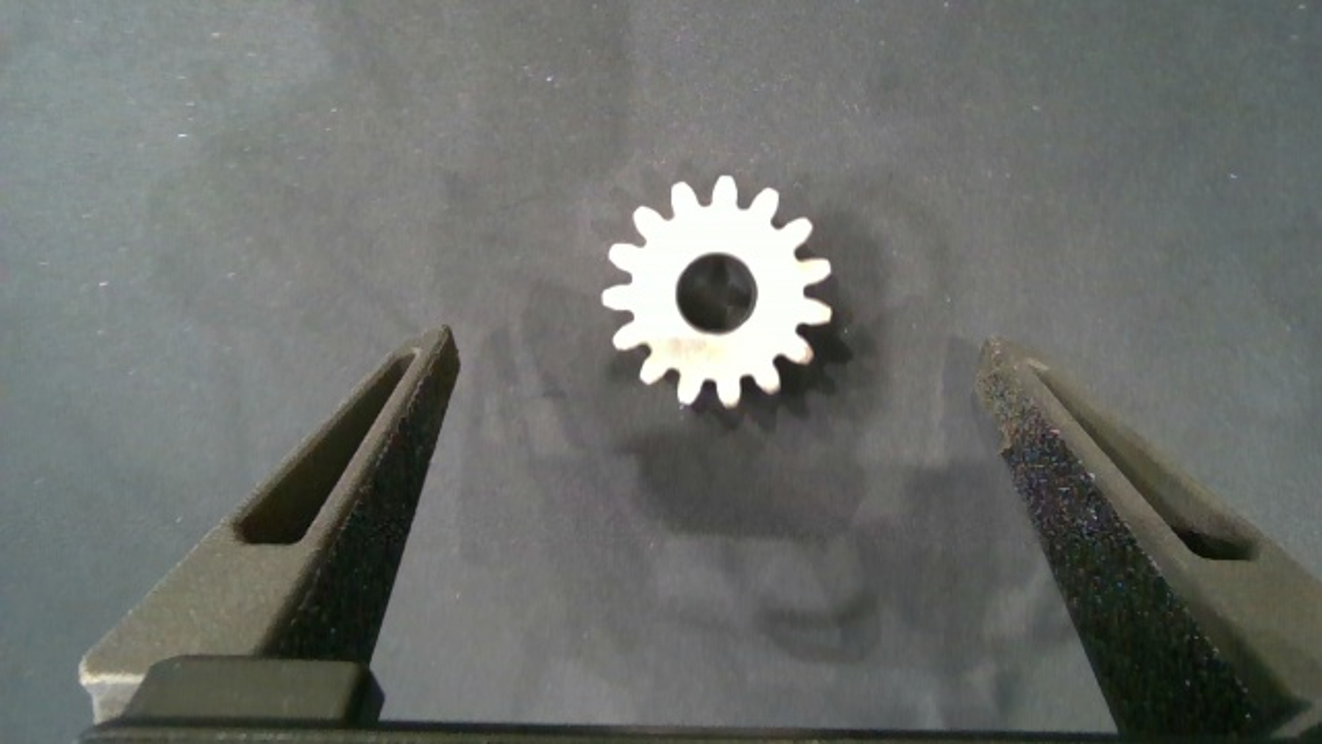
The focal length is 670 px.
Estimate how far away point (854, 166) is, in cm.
14.6
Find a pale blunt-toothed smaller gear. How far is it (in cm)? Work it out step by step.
Pixel: (717, 228)
Edges: (634, 314), (827, 261)
Size in the image = sqrt((827 - 634)**2 + (314 - 261)**2) = 200 px
True size ~ 3.7 cm
Depth = focal length * true size / size in the image = 670 * 3.7 / 200 = 12.4 cm
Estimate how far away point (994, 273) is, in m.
0.147
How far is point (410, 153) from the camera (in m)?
0.151
